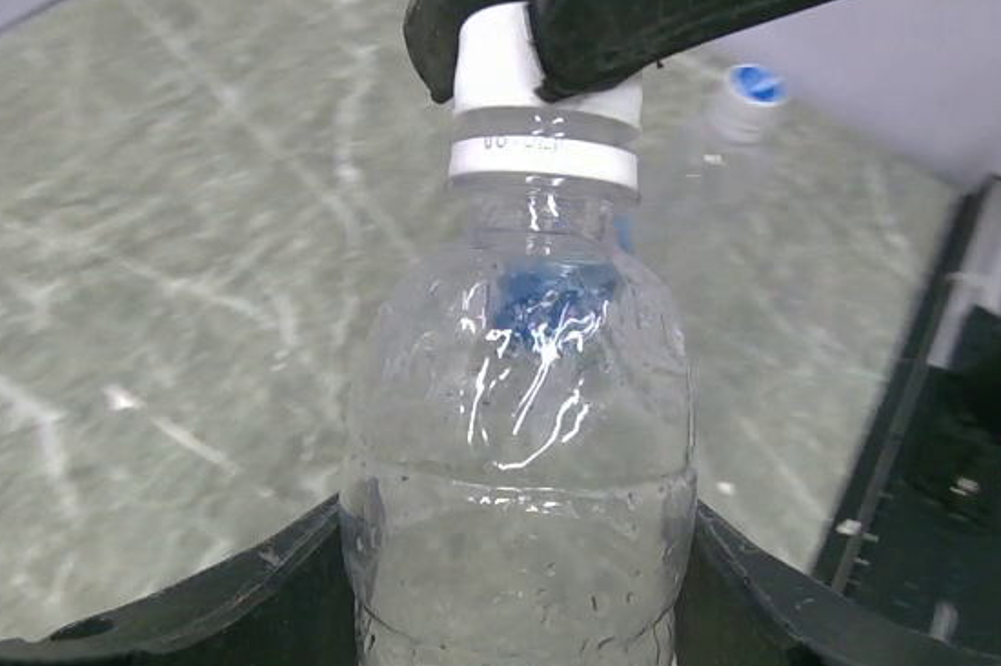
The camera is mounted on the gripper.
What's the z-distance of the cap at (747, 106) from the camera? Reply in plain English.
Relative to the camera, the cap at (747, 106) sits at a depth of 33.7cm.
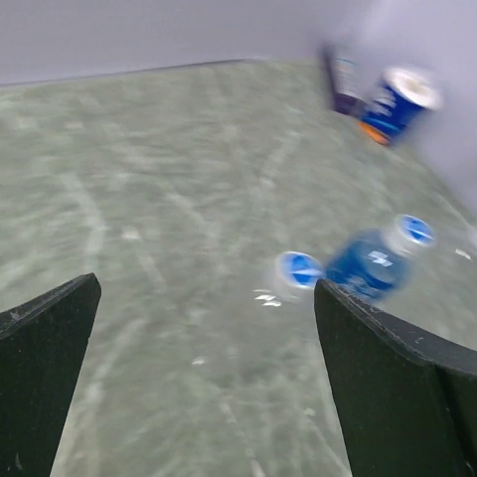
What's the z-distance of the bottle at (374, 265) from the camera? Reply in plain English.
Relative to the camera, the bottle at (374, 265) sits at a depth of 35.0cm.
